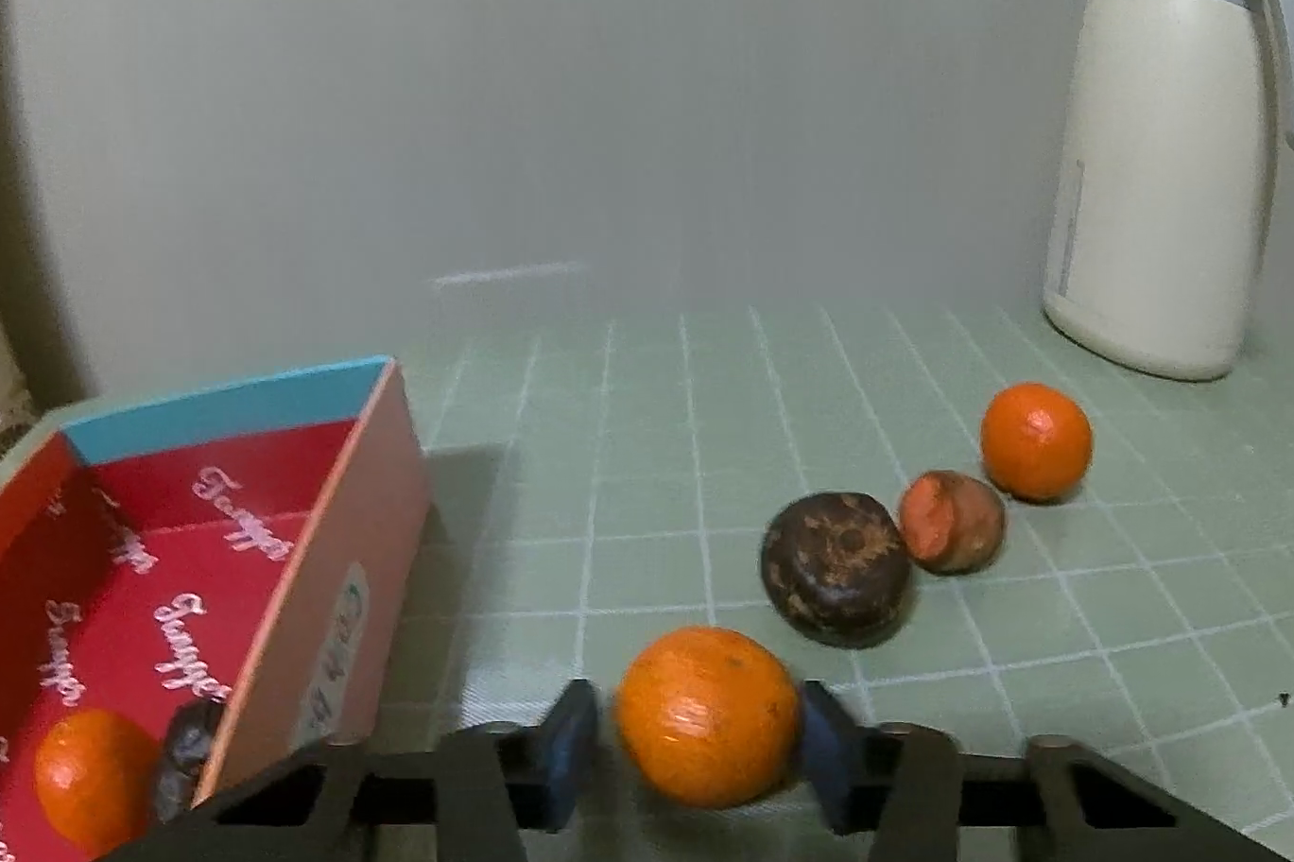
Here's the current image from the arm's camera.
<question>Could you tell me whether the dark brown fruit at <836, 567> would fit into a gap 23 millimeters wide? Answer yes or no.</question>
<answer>No</answer>
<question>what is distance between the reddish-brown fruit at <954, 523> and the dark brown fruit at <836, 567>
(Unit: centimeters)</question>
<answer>About 4 centimeters.</answer>
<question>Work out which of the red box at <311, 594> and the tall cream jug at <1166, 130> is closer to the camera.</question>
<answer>The red box is nearer.</answer>
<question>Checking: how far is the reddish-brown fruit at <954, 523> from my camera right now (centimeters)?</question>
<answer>The reddish-brown fruit at <954, 523> sits about 19 centimeters away.</answer>
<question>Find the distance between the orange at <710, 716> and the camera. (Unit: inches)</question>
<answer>Depth: 5 inches.</answer>
